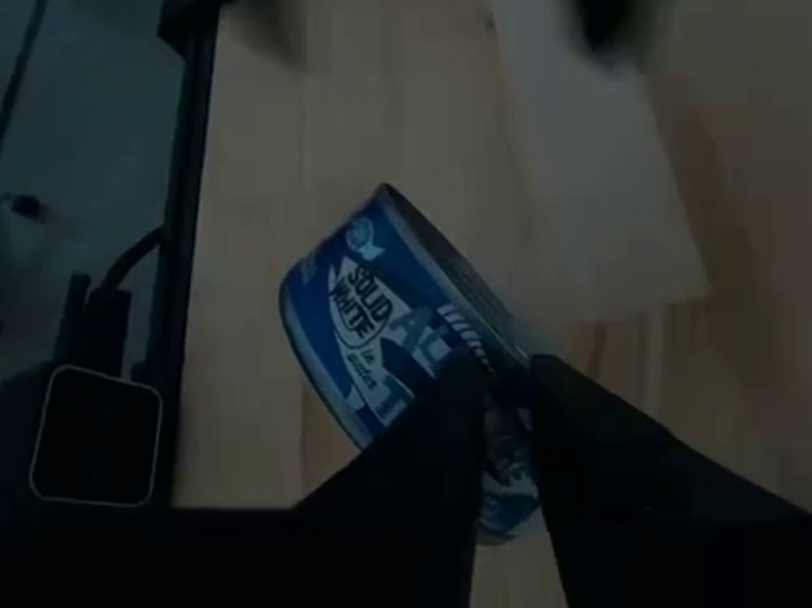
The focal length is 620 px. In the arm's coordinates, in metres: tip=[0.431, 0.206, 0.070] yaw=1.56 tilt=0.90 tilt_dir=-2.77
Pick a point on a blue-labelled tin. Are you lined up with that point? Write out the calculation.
Blue-labelled tin: pixel (389, 304)
Going straight down, the gripper lands at: (603, 443)
Gap right in the image ≈ -0.020 m
Gap up in the image ≈ 0.014 m
Image right, in the arm's axes = (cos(yaw), sin(yaw)) = (cos(1.56), sin(1.56)) = (0.011, 1.000)
Image up, in the arm's axes = (-sin(yaw), cos(yaw)) = (-1.000, 0.011)
Move = gap right · image right + gap up · image up = -0.020 · (0.011, 1.000) + 0.014 · (-1.000, 0.011) = (-0.014, -0.020) m
New position = tip + move = (0.431, 0.206) + (-0.014, -0.020) = (0.417, 0.186) m
Length of the move = √((-0.014)² + (-0.020)²) = 0.024 m
Lined up (within 0.02 m)? 0.024 ≥ 0.02, so no
